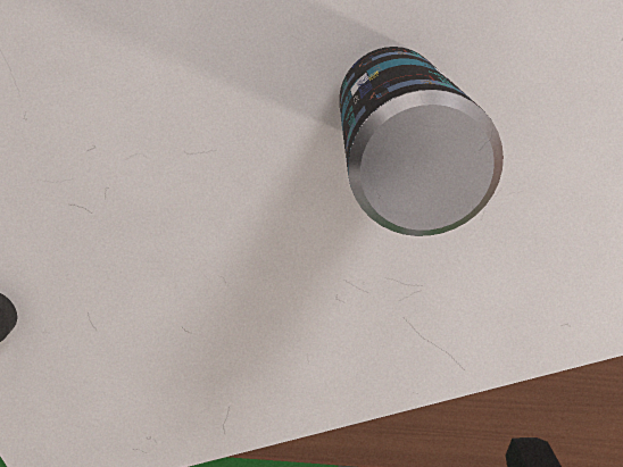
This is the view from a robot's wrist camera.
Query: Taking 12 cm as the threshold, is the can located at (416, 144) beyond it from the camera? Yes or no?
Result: Yes.
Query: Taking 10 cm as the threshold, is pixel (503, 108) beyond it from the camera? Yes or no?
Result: Yes.
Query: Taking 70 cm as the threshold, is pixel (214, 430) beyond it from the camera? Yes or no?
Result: No.
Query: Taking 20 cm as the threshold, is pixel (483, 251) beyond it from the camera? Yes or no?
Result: Yes.
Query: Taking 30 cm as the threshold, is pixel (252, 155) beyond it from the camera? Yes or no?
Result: Yes.
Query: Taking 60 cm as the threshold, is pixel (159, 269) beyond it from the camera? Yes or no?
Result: No.
